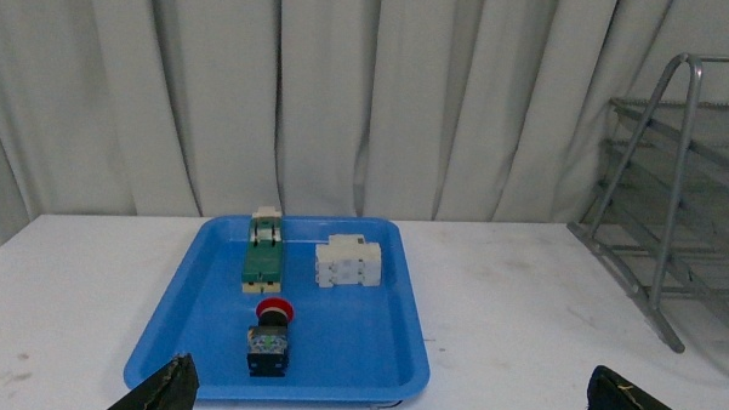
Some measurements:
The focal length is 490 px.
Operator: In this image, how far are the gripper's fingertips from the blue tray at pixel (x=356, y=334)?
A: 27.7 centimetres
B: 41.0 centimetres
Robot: B
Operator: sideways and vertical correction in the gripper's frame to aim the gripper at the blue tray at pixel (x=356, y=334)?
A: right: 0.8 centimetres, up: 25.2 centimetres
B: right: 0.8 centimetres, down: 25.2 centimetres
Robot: B
